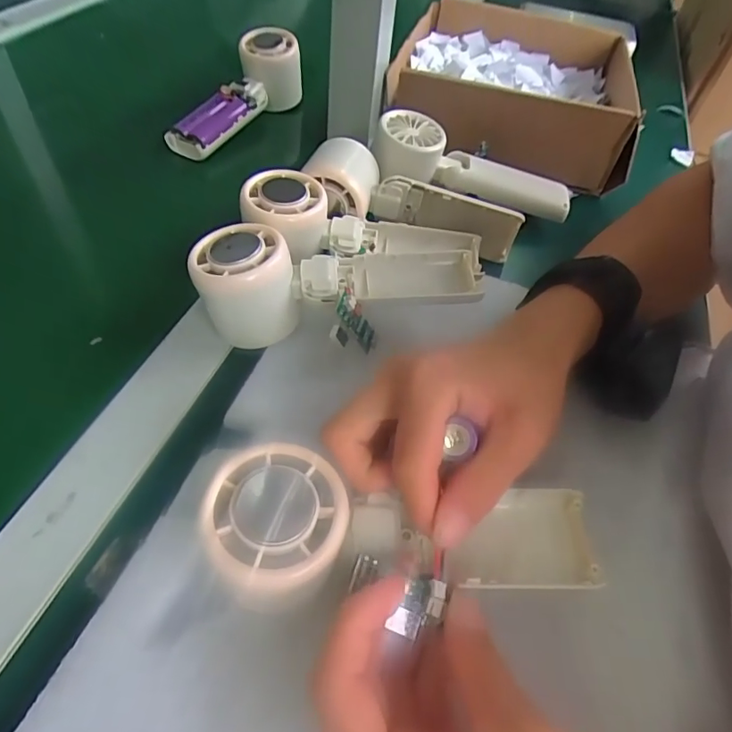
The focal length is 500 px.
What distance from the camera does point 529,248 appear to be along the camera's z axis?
0.422 m

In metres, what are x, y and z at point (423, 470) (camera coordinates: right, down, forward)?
(0.023, 0.042, 0.200)

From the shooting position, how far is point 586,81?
54.6 centimetres

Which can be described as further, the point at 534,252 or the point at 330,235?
the point at 534,252

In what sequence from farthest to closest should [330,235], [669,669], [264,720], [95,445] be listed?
[330,235] → [95,445] → [669,669] → [264,720]

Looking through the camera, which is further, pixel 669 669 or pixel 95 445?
pixel 95 445

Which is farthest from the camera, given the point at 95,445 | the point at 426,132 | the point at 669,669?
the point at 426,132

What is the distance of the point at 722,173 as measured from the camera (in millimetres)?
298

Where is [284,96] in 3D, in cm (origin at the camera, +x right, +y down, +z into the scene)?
(-8.0, -26.4, 49.3)

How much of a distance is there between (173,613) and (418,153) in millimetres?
336

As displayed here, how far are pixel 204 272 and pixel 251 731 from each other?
0.212m

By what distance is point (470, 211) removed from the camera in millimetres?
366

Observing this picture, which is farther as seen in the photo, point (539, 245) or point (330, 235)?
point (539, 245)

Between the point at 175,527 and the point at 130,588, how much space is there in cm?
3.0

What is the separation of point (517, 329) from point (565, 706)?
16.7cm

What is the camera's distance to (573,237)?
42.6 cm

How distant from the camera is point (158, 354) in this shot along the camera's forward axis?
30.2 centimetres

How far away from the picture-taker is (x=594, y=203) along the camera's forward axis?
0.458 metres

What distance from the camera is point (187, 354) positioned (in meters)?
0.307

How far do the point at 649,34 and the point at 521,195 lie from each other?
37.66 inches

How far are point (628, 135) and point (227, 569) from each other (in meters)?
0.440

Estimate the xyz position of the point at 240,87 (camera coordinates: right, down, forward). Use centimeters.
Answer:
(-11.5, -25.7, 46.2)

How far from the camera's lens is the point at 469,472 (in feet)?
0.672
